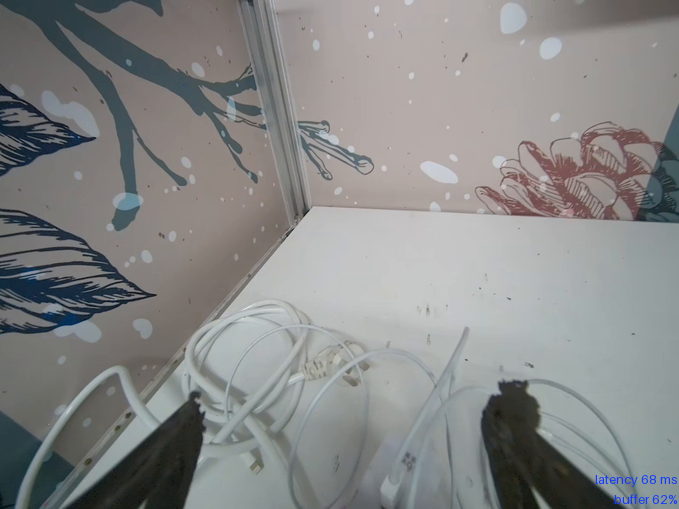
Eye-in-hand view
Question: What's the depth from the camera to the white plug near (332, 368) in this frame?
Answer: 27.2 cm

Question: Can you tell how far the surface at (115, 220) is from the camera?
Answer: 29.2 cm

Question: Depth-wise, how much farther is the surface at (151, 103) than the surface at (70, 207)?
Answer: 5.8 cm

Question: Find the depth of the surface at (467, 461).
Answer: 20.1 cm

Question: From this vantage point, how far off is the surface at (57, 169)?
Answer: 24.4 cm

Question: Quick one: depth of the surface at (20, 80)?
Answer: 21.9 cm

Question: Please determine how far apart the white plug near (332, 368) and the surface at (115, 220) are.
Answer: 26.0 cm

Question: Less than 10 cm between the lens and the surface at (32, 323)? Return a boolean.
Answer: false

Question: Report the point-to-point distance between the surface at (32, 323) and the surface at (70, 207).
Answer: 9.6 cm

